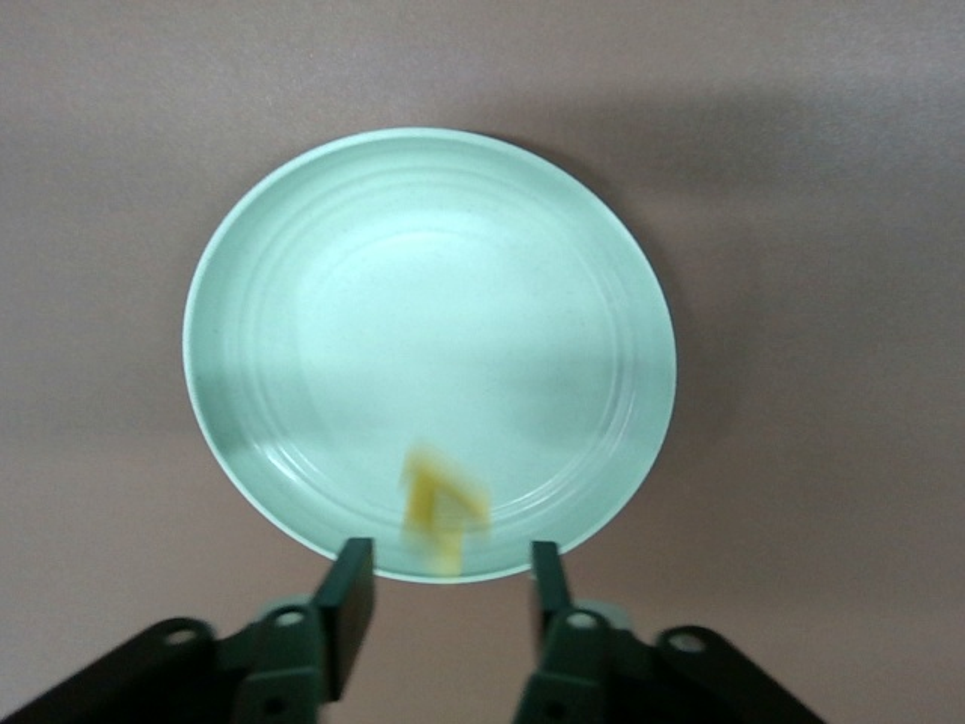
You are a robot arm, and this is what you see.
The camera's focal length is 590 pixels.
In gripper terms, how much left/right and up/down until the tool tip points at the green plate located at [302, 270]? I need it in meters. 0.066 m to the left; 0.095 m up.
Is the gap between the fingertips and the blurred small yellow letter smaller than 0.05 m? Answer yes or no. No.
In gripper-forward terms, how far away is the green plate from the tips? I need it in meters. 0.085 m.
